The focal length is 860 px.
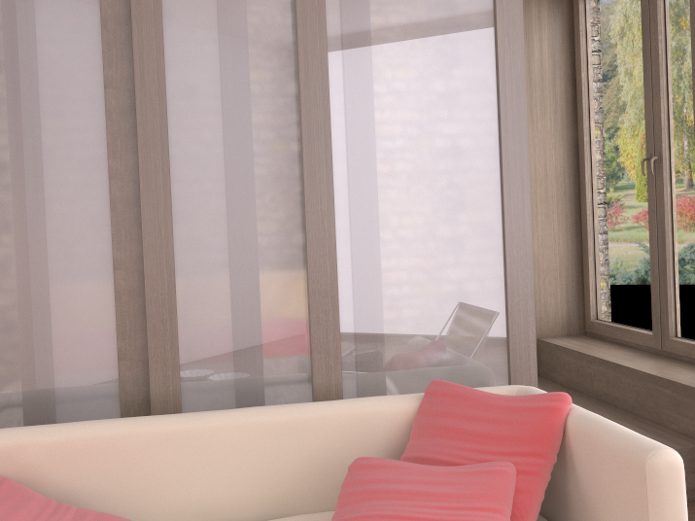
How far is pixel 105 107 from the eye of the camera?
281cm

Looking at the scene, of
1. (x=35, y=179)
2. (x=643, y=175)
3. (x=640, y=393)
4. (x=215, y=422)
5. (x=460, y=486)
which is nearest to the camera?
(x=460, y=486)

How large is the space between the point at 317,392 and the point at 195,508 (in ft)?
1.83

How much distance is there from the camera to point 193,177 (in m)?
2.85

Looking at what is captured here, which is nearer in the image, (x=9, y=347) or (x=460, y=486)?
(x=460, y=486)

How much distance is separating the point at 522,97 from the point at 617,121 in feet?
7.77

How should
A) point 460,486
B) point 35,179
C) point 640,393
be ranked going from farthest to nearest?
1. point 640,393
2. point 35,179
3. point 460,486

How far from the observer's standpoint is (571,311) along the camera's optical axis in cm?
568

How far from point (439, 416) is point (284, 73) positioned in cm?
124

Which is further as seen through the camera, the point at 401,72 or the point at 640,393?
the point at 640,393

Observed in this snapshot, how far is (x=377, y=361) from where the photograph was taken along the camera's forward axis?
2.95 meters

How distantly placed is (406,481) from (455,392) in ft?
1.31

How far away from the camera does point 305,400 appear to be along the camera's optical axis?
2.96 meters

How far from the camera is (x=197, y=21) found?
111 inches

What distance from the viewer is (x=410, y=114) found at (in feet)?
9.65

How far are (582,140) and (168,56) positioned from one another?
3.44 meters

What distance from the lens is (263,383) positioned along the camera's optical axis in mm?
2924

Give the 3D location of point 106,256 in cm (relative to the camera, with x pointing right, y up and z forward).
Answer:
(-80, 1, 284)

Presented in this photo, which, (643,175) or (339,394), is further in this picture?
(643,175)

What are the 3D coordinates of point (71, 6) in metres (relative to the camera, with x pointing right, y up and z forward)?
(-0.90, 0.83, 2.79)

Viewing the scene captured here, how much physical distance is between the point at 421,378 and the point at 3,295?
142 centimetres

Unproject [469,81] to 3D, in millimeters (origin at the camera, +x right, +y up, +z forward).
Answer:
(420, 621, 2977)

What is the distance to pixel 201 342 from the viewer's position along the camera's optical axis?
288 centimetres
